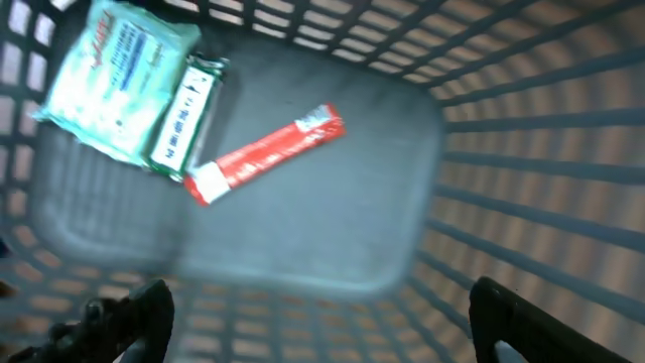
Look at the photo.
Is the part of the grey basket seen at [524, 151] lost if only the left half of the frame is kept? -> yes
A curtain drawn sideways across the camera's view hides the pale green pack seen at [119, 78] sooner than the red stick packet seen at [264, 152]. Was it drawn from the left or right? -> left
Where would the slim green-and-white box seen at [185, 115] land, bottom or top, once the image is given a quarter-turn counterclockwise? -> bottom
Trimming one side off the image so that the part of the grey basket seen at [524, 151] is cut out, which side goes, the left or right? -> right
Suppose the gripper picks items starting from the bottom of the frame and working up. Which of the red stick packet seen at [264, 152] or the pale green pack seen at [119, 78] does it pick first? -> the red stick packet
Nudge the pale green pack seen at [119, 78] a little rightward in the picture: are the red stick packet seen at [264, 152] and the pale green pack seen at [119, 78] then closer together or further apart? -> closer together
